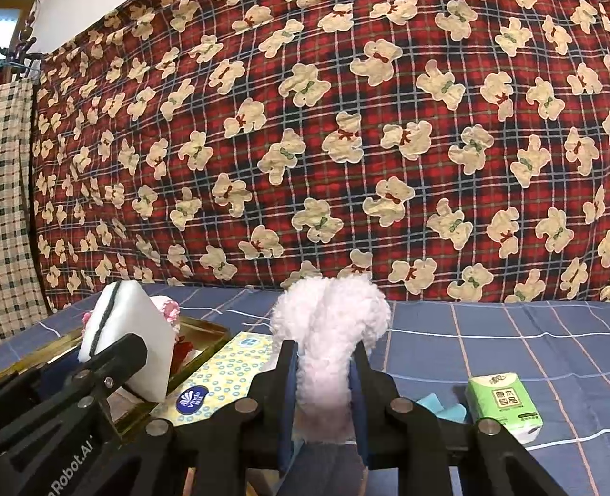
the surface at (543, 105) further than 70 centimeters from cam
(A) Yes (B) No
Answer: B
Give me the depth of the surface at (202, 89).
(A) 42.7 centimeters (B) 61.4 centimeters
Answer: A
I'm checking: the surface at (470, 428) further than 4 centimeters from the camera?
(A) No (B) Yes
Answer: B
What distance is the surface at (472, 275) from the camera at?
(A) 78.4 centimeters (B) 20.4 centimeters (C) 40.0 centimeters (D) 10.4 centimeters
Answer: C
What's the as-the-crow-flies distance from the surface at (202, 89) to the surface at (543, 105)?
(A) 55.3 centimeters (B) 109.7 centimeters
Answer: A
